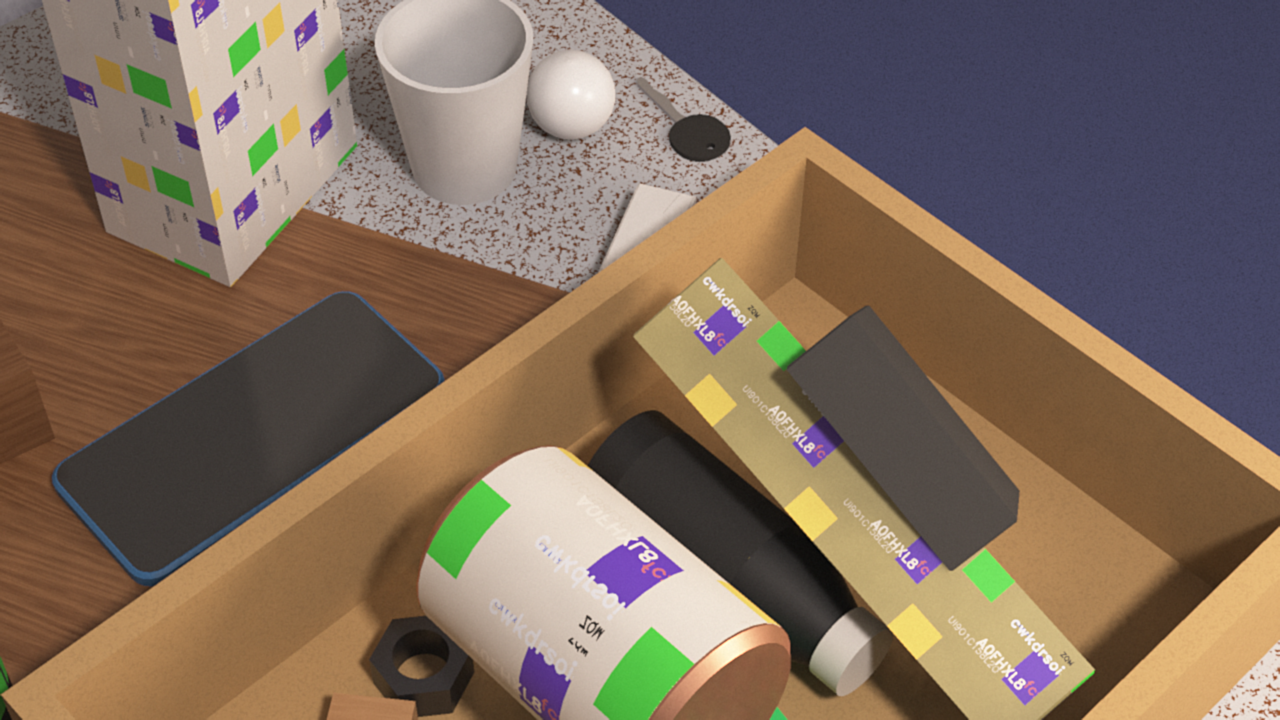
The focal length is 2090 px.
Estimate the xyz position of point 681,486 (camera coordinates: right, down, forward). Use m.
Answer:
(0.015, 0.046, 0.761)

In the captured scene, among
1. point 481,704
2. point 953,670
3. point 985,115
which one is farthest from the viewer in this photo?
point 985,115

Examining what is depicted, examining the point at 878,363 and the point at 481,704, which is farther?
the point at 481,704

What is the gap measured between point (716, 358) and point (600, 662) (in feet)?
0.439

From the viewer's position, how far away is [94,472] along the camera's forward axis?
81.4cm

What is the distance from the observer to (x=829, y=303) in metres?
0.880

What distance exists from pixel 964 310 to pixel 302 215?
0.970 feet

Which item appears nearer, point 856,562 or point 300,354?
point 856,562

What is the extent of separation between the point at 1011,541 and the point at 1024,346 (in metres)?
0.076

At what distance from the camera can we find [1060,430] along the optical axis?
80.7 centimetres

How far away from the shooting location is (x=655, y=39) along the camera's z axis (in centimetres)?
205.7

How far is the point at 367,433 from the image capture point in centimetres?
82.7

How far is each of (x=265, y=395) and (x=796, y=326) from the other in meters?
0.220

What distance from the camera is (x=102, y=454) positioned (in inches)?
32.27

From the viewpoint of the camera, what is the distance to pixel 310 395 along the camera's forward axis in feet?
2.753

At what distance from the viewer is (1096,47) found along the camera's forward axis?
205.5 centimetres

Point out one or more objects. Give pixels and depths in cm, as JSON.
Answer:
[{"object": "box", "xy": [908, 437], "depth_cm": 70.3}, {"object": "nut", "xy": [412, 644], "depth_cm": 76.2}]

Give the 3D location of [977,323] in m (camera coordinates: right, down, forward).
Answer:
(0.131, -0.014, 0.809)
